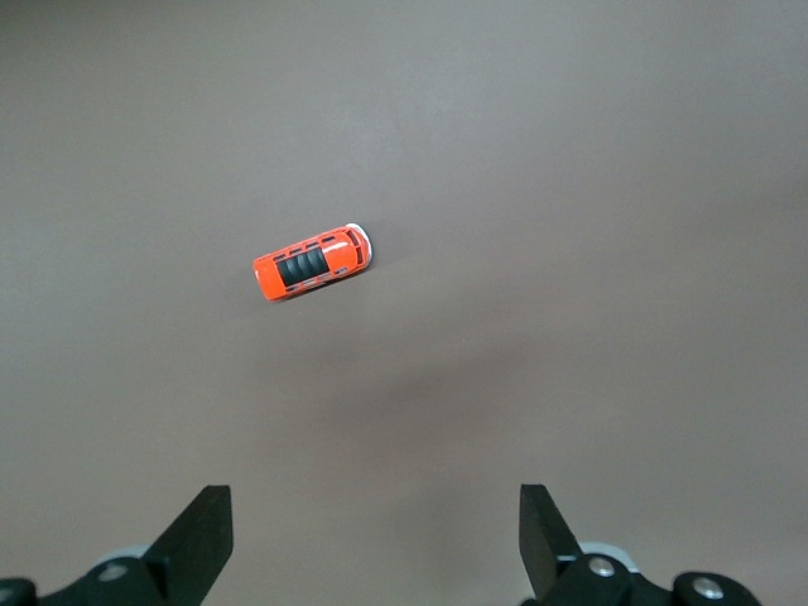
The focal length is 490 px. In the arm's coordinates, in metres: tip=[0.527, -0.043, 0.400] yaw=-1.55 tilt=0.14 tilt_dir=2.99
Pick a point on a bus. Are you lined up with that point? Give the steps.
Bus: at (313, 265)
Going straight down, the gripper lands at: (406, 283)
Offset right in the picture ≈ -0.093 m
Offset up in the picture ≈ 0.030 m
Picture right, in the arm's axes = (cos(yaw), sin(yaw)) = (cos(-1.55), sin(-1.55)) = (0.021, -1.000)
Picture up, in the arm's axes = (-sin(yaw), cos(yaw)) = (1.000, 0.021)
Move = offset right · picture right + offset up · picture up = -0.093 · (0.021, -1.000) + 0.030 · (1.000, 0.021) = (0.028, 0.094) m
New position = tip + move = (0.527, -0.043) + (0.028, 0.094) = (0.555, 0.051) m
Distance to move = √(0.028² + 0.094²) = 0.098 m
Lined up (within 0.02 m)? 0.098 ≥ 0.02, so no
